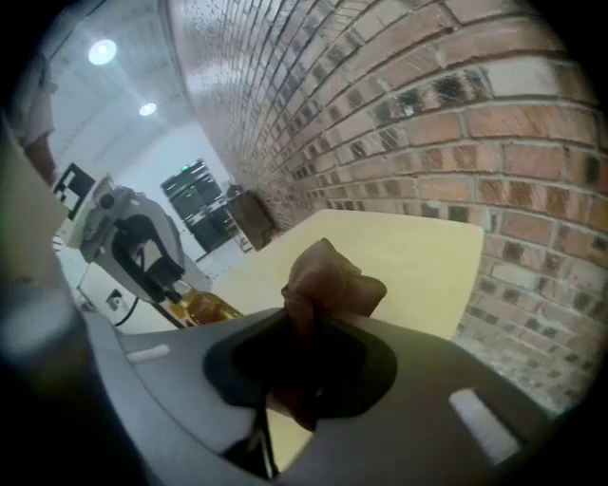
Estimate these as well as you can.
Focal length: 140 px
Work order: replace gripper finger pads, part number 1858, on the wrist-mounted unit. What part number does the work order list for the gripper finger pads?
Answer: Part number 1858
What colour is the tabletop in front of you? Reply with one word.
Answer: Yellow
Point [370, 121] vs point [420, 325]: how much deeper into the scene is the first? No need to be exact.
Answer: 5 inches.
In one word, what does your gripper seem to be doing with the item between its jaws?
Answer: Grasping
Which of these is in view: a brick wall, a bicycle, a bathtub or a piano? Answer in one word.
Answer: Wall
